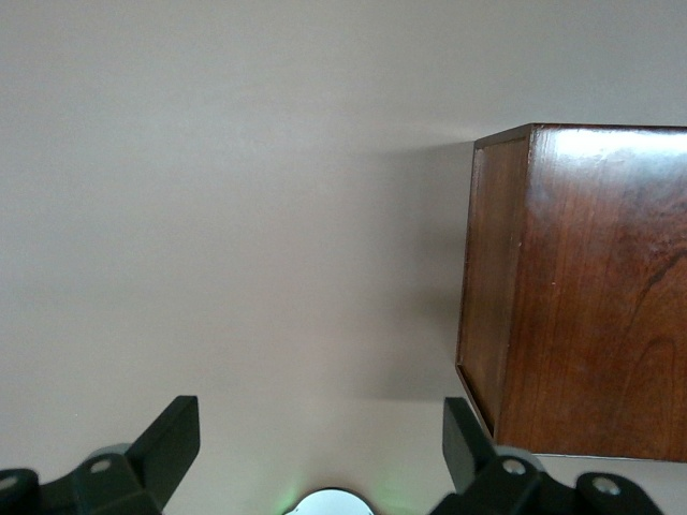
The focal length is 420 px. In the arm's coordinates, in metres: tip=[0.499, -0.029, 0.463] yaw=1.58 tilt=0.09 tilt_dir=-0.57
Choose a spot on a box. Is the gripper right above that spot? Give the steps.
Box: at (580, 290)
Where the gripper would land: (355, 252)
Offset right in the image ≈ 0.228 m
Offset up in the image ≈ -0.009 m
Image right, in the arm's axes = (cos(yaw), sin(yaw)) = (cos(1.58), sin(1.58)) = (-0.009, 1.000)
Image up, in the arm's axes = (-sin(yaw), cos(yaw)) = (-1.000, -0.009)
Move = offset right × image right + offset up × image up = 0.228 × (-0.009, 1.000) + (-0.009) × (-1.000, -0.009) = (0.007, 0.228) m
Goal = tip + move = (0.499, -0.029) + (0.007, 0.228) = (0.506, 0.199) m
Length of the move = √(0.007² + 0.228²) = 0.228 m
Lined up (within 0.02 m)? 0.228 ≥ 0.02, so no
